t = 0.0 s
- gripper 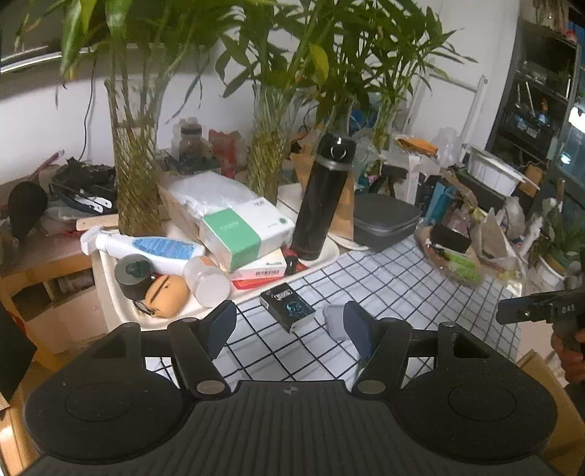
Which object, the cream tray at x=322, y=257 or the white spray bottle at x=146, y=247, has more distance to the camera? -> the cream tray
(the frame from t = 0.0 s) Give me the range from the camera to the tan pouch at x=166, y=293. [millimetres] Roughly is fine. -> 334 mm
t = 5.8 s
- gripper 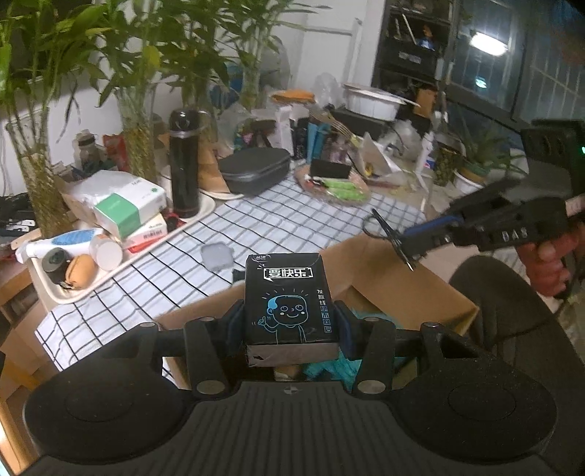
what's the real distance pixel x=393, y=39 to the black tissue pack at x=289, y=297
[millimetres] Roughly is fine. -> 1525 mm
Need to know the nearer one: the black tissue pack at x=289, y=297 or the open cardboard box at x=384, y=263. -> the black tissue pack
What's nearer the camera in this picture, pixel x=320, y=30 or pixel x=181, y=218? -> pixel x=181, y=218
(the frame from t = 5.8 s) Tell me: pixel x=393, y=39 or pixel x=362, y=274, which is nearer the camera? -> pixel x=362, y=274
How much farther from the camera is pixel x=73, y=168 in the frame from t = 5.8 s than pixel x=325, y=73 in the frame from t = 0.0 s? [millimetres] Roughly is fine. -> 356 mm
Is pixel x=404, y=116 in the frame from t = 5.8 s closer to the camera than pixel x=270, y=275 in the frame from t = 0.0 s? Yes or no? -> no
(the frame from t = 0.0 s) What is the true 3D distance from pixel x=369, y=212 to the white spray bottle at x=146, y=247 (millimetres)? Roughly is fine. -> 470 mm
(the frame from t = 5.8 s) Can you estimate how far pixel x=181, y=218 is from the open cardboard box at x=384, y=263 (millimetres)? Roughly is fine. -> 456 mm
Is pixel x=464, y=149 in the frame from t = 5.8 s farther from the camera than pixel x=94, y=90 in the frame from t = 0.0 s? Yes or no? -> yes
